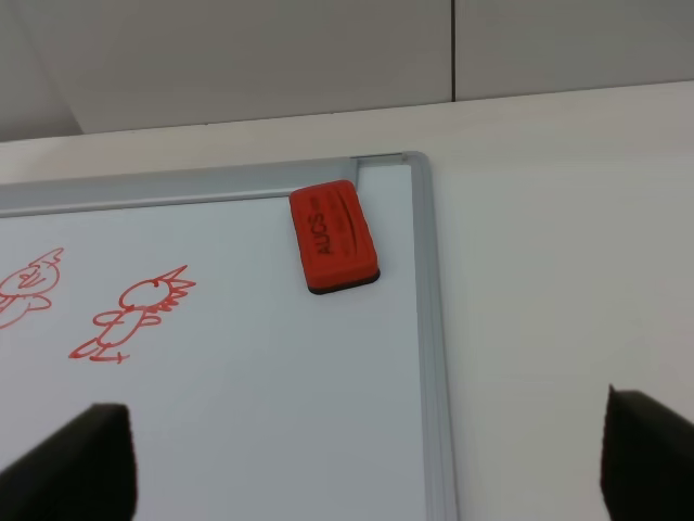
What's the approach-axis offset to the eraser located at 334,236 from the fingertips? about 0.39 m
